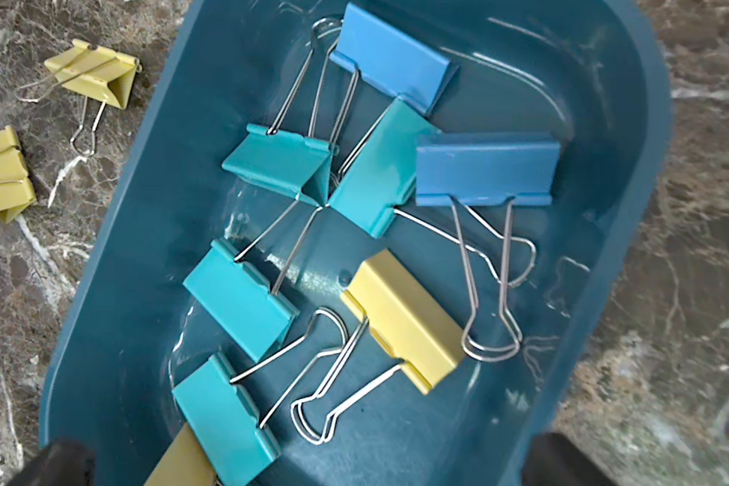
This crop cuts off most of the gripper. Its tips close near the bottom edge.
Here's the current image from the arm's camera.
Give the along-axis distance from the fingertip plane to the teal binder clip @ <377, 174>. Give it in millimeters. Around 129 mm
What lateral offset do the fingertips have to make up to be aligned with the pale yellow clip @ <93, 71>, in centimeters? Left 11.7 cm
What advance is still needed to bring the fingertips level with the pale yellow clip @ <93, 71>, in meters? Around 0.212 m
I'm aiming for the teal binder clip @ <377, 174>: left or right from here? Right
